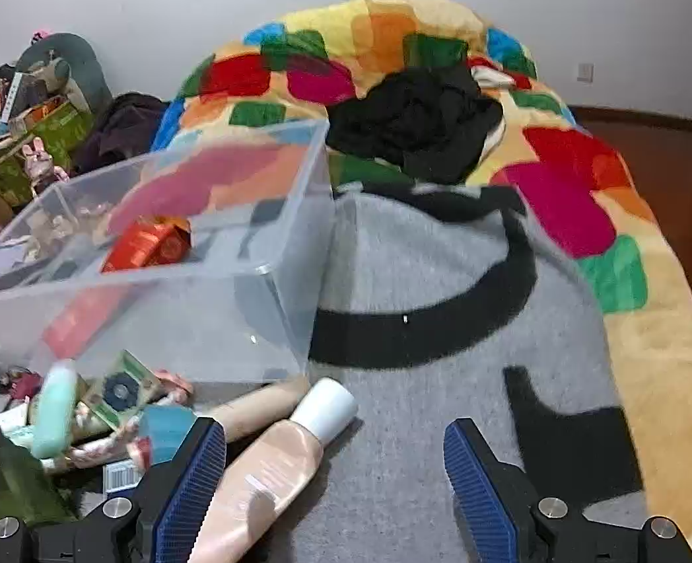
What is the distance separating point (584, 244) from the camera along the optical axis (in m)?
0.407

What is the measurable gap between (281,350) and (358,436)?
0.161 feet

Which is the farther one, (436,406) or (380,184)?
(380,184)

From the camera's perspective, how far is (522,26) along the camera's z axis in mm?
1395

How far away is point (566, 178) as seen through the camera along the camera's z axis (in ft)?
1.574

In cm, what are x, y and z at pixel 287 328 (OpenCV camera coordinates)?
(-2.4, 1.9, 16.4)

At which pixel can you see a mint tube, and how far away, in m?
[53,406], 0.155 m

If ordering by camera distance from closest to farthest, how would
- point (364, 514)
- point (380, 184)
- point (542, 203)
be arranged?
point (364, 514), point (380, 184), point (542, 203)

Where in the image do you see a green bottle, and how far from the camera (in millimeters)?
(15, 484), 112 millimeters

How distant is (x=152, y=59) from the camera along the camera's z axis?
4.918ft

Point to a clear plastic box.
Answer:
[128,309]

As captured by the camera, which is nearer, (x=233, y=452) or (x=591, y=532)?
(x=591, y=532)

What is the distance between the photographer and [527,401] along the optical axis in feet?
0.523

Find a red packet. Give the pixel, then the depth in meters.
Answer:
(148, 243), 0.267 meters

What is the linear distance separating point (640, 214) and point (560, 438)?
1.351 feet

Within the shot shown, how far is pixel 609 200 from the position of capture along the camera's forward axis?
0.444 metres

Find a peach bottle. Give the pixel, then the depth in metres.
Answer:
(253,488), 0.133 metres

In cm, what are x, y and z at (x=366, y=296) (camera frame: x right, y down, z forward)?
(1.1, 0.8, 22.6)

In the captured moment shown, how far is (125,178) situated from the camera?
288mm

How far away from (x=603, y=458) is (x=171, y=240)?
289 millimetres

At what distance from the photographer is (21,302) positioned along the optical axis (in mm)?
162

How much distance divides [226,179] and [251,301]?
0.550ft

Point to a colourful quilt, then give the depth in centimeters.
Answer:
(373, 59), 77.5 centimeters
